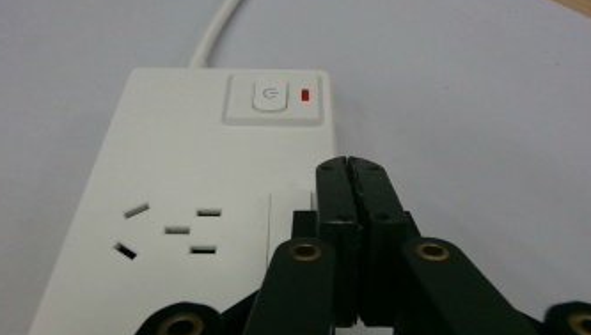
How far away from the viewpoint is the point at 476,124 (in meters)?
0.179

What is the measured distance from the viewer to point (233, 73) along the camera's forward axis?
0.532 feet

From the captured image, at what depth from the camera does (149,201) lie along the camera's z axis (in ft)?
0.418

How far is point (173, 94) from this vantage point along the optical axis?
15.6 cm

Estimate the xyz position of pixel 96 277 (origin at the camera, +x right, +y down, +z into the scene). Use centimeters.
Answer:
(-5.7, 3.2, 11.3)

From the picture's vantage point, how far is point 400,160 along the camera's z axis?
0.546 feet

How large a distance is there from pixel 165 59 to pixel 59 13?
0.081 meters

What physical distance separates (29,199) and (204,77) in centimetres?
8.4

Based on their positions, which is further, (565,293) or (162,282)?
(565,293)

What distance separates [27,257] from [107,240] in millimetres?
46

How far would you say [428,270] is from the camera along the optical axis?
64 millimetres

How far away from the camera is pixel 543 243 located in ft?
0.470

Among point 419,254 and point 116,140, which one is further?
point 116,140

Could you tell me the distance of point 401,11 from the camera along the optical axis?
9.11 inches

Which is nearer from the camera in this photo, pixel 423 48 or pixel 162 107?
pixel 162 107

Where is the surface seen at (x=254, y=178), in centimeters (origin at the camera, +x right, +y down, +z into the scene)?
(-1.4, 0.4, 13.2)

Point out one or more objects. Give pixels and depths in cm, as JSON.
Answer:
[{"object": "power button", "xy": [270, 96], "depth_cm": 15.2}, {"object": "strip", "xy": [178, 185], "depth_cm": 13.1}]

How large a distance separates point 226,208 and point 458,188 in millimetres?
96
